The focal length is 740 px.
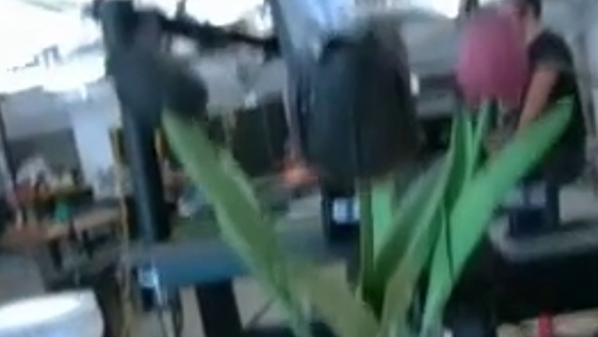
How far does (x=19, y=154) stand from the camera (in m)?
5.236

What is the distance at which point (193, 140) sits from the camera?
0.331 meters

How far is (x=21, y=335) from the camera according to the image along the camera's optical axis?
319.4 centimetres

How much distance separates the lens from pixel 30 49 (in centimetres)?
521.6

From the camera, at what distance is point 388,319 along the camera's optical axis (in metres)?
0.260

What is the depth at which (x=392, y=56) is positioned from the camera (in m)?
0.208

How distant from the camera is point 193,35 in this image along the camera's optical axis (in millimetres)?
1331

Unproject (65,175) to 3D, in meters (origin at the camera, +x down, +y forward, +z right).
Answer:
(0.065, 5.259, -1.567)

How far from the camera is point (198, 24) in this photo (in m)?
1.339

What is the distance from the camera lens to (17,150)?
17.172 feet
